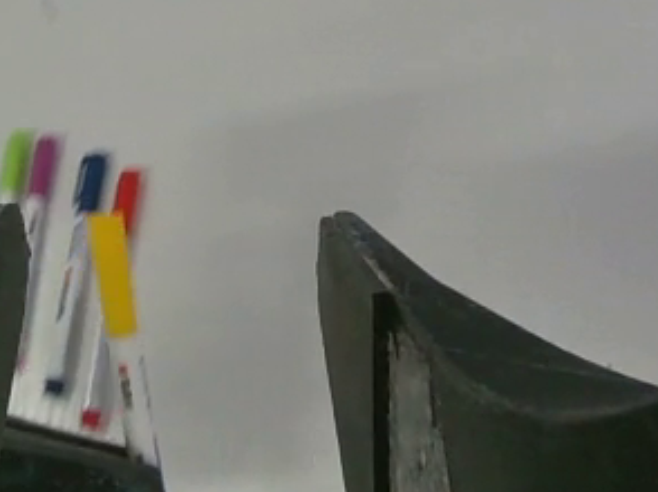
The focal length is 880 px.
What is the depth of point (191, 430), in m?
0.42
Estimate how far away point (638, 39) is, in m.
0.46
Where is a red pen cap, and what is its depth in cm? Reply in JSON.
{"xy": [128, 188], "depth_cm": 49.6}
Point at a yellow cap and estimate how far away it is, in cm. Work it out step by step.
Pixel: (108, 229)
Edge pixels: (104, 214), (121, 336)
Size in pixels = sqrt((121 - 104)**2 + (336 - 214)**2) = 123 px
Real size ~ 4.0 cm
Distance = focal length * real size / size in pixels = 880 * 4.0 / 123 = 28.6 cm
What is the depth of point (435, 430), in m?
0.08
